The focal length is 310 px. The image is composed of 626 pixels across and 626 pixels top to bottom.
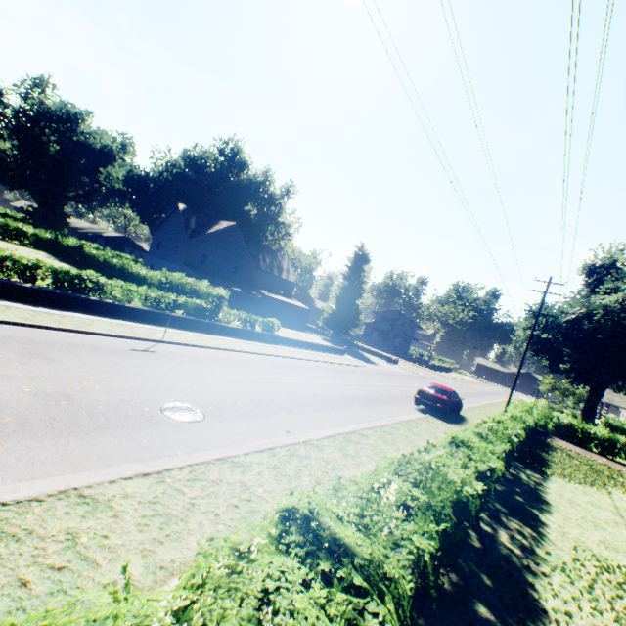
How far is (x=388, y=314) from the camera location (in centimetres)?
7756

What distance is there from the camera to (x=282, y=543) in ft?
9.57

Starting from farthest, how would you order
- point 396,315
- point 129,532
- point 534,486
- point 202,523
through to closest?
point 396,315, point 534,486, point 202,523, point 129,532

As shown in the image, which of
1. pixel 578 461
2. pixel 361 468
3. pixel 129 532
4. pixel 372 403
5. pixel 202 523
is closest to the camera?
pixel 129 532

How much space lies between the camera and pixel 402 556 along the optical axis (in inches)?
111

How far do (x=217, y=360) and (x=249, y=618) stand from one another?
13025 mm

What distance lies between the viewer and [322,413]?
1180 cm

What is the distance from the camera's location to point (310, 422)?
1048cm

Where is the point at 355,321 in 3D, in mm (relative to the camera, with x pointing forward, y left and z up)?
(49438, -6720, -1313)

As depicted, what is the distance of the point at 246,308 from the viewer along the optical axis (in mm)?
44688

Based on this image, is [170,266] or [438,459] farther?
[170,266]

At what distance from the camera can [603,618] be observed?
5594mm

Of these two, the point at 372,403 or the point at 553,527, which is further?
the point at 372,403

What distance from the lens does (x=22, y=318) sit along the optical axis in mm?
10797

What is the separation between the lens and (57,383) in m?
7.38

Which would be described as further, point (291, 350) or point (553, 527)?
point (291, 350)

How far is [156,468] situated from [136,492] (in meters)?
0.70

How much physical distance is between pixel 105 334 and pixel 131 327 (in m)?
2.35

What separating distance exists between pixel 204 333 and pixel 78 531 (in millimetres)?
16057

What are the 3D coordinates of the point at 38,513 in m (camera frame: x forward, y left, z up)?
(3.88, 3.40, -2.48)

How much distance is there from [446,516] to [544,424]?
29.2 metres

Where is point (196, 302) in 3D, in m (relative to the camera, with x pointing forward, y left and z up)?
(19.39, 7.24, 0.64)

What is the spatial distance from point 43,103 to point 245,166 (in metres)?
40.6
